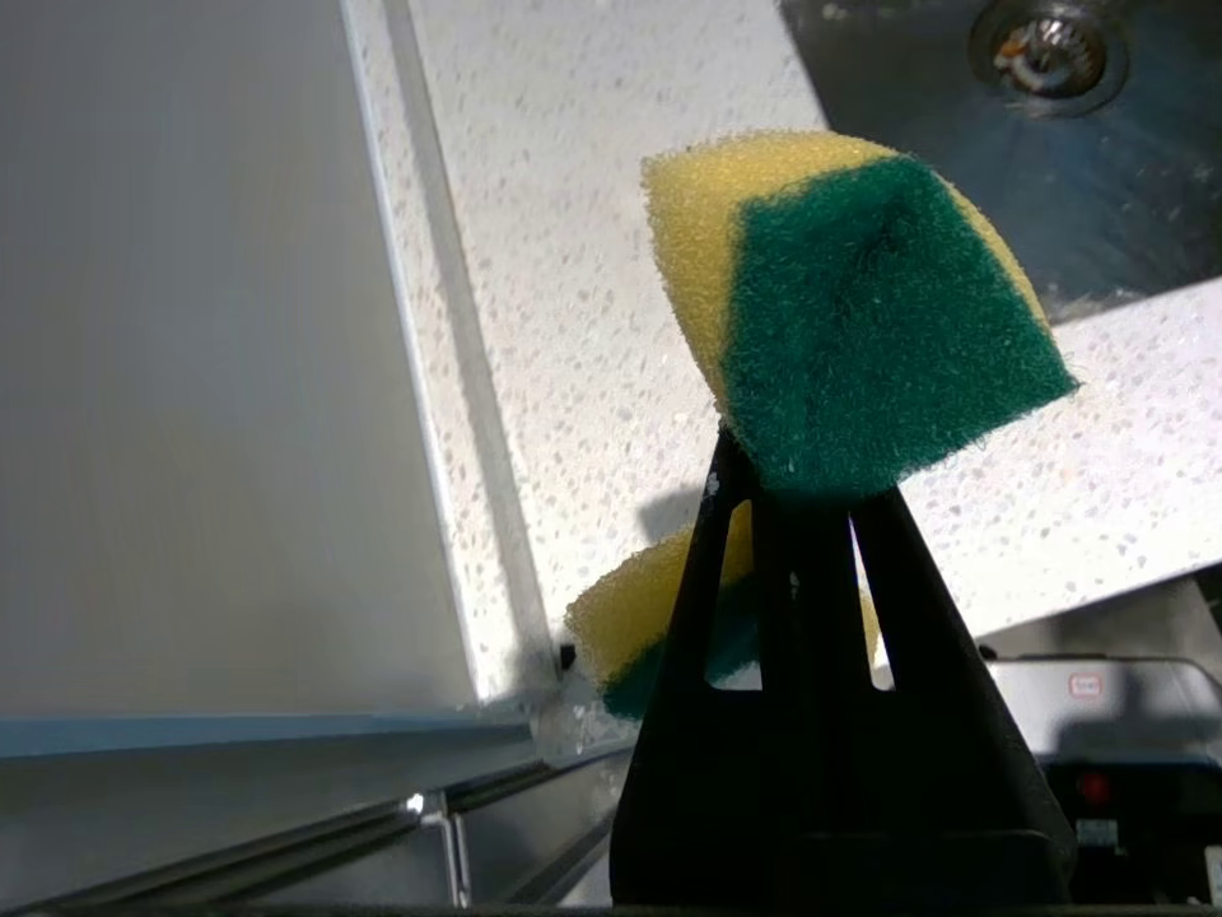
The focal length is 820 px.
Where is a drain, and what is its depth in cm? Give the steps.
Pixel: (1043, 46)
Endpoints: (969, 55), (1127, 64)
Size in the image = √((1127 - 969)² + (64 - 55)²) = 158 px
True size ≈ 11.9 cm
Depth = focal length · true size / size in the image = 820 · 11.9 / 158 = 61.8 cm
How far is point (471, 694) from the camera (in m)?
0.233
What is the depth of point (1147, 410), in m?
0.299
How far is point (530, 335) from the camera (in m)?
0.311
